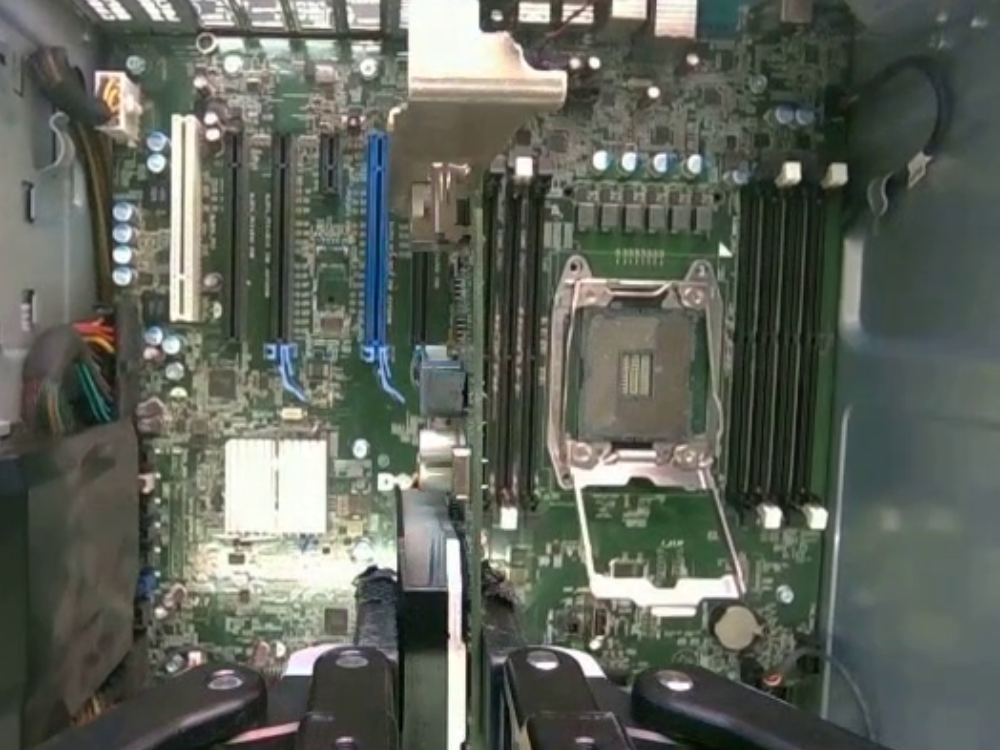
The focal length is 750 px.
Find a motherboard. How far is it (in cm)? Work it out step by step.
Pixel: (653, 250)
Endpoints: (145, 363), (832, 344)
Span in pixels = √((832 − 145)² + (363 − 344)²) = 687 px
Actual span ≈ 30.4 cm
Depth = focal length × actual span ÷ span in pixels = 750 × 30.4 ÷ 687 = 33.2 cm
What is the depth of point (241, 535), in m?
0.332
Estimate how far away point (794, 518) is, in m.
0.321
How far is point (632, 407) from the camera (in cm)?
33.2
